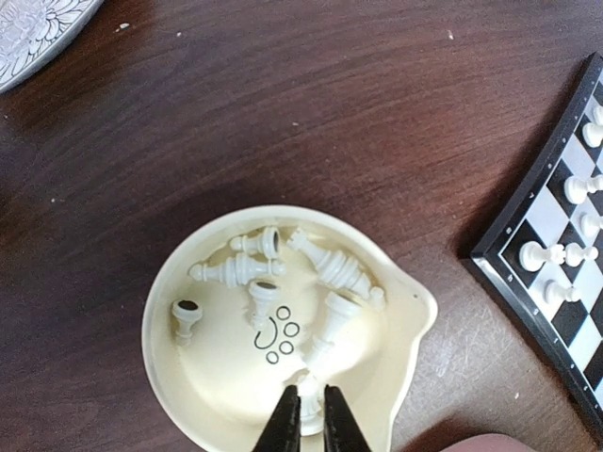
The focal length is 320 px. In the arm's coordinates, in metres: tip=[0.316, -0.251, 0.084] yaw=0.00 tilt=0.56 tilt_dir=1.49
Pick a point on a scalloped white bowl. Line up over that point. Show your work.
Scalloped white bowl: at (217, 386)
Going straight down, the gripper lands at: (306, 353)
Offset right in the picture: about -0.048 m
Offset up in the picture: about -0.021 m
Picture right, in the arm's axes = (cos(yaw), sin(yaw)) = (cos(0.00), sin(0.00)) = (1.000, 0.000)
Picture up, in the arm's axes = (-sin(yaw), cos(yaw)) = (0.000, 1.000)
Move = offset right * picture right + offset up * picture up = -0.048 * (1.000, 0.000) + (-0.021) * (0.000, 1.000) = (-0.048, -0.021) m
Target = tip + move = (0.316, -0.251) + (-0.048, -0.021) = (0.268, -0.272) m
Length of the move = sqrt((-0.048)^2 + (-0.021)^2) = 0.052 m
Lined up to begin with (within 0.02 m)? 0.052 >= 0.02, so no
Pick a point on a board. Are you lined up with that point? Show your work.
Board: at (539, 214)
Going straight down, the gripper lands at: (306, 353)
Offset right in the picture: about 0.148 m
Offset up in the picture: about 0.076 m
Picture right, in the arm's axes = (cos(yaw), sin(yaw)) = (cos(0.00), sin(0.00)) = (1.000, 0.000)
Picture up, in the arm's axes = (-sin(yaw), cos(yaw)) = (0.000, 1.000)
Move = offset right * picture right + offset up * picture up = 0.148 * (1.000, 0.000) + 0.076 * (0.000, 1.000) = (0.148, 0.076) m
Target = tip + move = (0.316, -0.251) + (0.148, 0.076) = (0.464, -0.175) m
Length of the move = sqrt(0.148^2 + 0.076^2) = 0.166 m
Lined up (within 0.02 m)? 0.166 >= 0.02, so no
